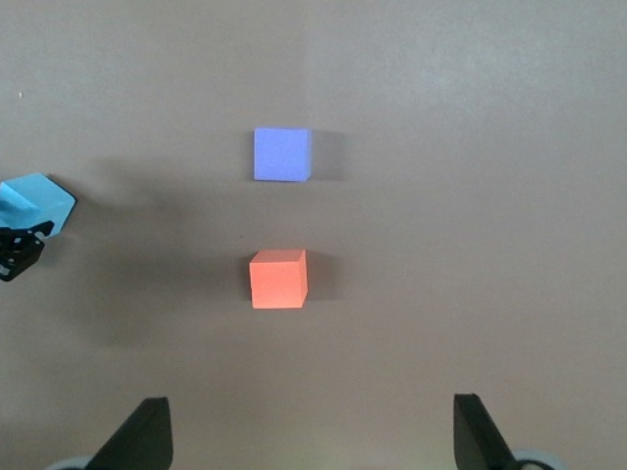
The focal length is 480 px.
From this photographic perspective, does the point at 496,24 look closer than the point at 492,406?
Yes

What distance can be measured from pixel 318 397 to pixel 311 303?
14.7 cm

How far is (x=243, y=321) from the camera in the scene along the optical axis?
0.686 m

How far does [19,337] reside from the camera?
2.411 ft

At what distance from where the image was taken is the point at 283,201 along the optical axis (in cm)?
63.7

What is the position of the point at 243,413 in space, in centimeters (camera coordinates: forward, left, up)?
(72.3, 10.2, -26.5)

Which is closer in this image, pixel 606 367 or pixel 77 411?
pixel 606 367

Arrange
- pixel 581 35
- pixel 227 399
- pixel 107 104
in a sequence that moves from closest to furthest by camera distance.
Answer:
1. pixel 581 35
2. pixel 107 104
3. pixel 227 399

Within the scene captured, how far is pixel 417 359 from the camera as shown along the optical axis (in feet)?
2.193

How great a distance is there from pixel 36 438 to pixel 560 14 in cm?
95.6

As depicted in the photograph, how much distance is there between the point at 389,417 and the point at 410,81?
47.0 cm

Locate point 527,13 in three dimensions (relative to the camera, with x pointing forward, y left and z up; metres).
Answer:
(0.543, -0.251, 0.262)

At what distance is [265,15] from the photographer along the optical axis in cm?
58.1

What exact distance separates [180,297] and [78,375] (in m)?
0.211

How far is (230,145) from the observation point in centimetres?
62.6

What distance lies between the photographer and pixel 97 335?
71.9cm

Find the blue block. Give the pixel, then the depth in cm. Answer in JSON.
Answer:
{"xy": [35, 203], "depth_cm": 58.8}

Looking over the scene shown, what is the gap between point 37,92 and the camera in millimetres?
639
